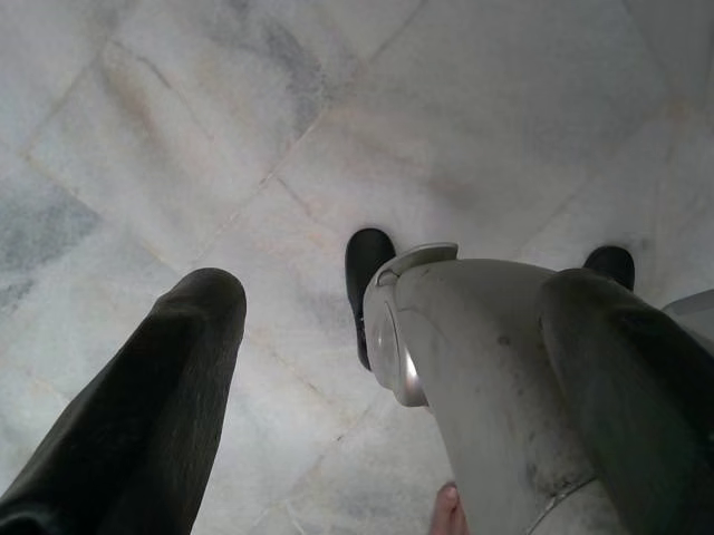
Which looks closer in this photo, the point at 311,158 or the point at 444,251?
the point at 444,251

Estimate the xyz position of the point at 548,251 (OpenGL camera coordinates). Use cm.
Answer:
(24.2, 2.0, -58.7)

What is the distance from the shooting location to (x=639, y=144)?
57.0 cm

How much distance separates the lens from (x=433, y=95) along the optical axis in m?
0.57

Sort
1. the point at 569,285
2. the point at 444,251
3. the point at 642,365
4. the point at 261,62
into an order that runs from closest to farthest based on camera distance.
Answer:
1. the point at 642,365
2. the point at 569,285
3. the point at 444,251
4. the point at 261,62

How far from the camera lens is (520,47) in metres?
0.56

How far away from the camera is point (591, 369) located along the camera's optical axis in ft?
0.26

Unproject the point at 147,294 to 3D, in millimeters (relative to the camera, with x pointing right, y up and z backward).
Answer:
(-283, -37, -598)

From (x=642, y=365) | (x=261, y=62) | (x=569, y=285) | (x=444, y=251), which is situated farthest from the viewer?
(x=261, y=62)

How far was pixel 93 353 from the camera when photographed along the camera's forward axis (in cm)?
60.8

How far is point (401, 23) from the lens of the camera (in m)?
0.56

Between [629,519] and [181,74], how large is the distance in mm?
628

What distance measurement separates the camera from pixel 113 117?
572 millimetres

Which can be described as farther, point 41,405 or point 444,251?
point 41,405

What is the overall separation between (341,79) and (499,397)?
52.3 centimetres

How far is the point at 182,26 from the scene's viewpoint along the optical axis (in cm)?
55.9

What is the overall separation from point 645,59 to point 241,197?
0.53 metres

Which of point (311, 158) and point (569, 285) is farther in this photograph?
point (311, 158)

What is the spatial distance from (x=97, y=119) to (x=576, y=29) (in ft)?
2.00

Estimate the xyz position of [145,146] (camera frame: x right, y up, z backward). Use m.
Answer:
(-0.276, 0.154, -0.576)

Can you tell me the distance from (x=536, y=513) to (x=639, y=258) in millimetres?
590

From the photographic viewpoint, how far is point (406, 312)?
0.704 ft

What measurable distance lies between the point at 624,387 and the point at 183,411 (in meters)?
0.07
